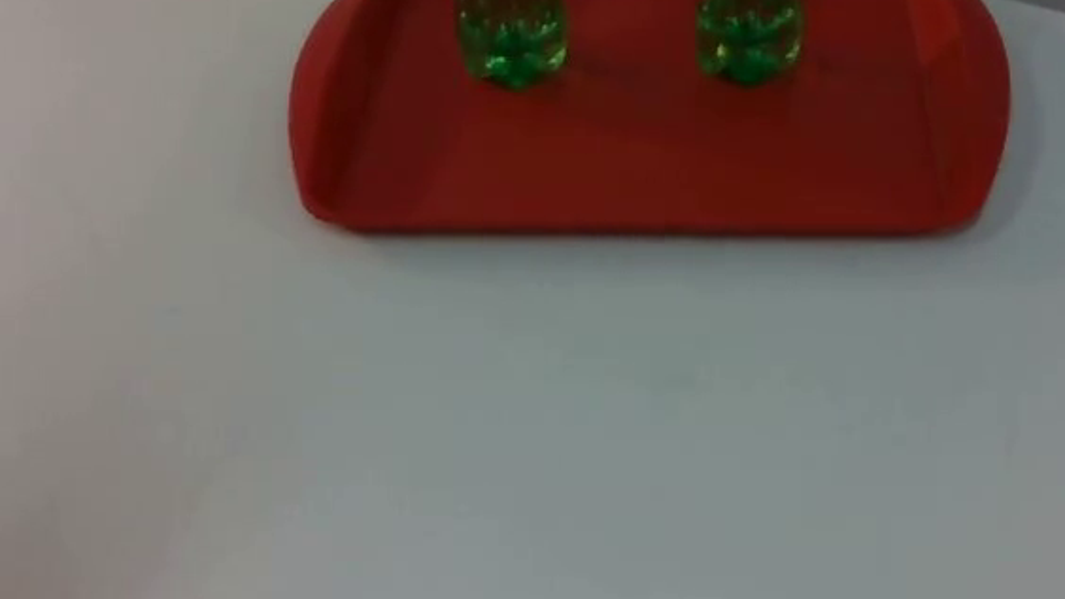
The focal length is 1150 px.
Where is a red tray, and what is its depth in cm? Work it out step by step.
Location: (879, 138)
Endpoints: (293, 93), (1009, 93)
Size in pixels = 1009 − 293 = 716 px
Real size ≈ 38.3 cm
Depth = focal length × real size ÷ size in pixels = 1150 × 38.3 ÷ 716 = 61.5 cm
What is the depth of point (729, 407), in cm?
51.1
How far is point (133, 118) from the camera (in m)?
0.674
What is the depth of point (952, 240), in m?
0.572
